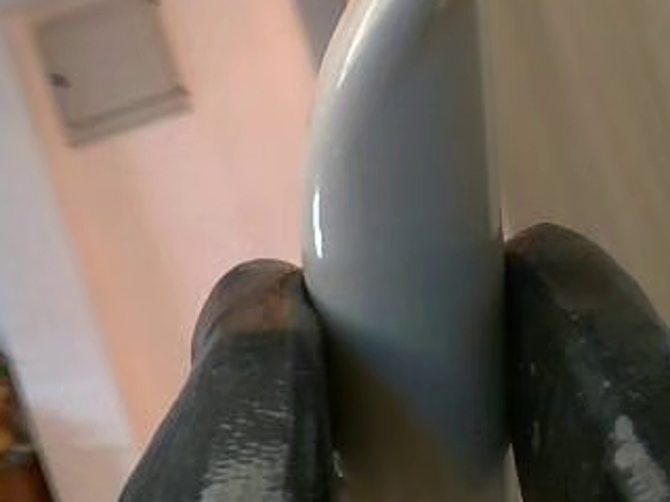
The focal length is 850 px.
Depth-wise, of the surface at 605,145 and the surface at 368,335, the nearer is the surface at 368,335.
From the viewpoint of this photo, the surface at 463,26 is seventy-six millimetres away.
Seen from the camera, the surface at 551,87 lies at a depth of eight hundred seventy millimetres.
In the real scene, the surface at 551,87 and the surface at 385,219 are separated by eight hundred thirty-three millimetres, point to point.
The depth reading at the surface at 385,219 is eighty millimetres.
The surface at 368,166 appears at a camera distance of seventy-nine millimetres.
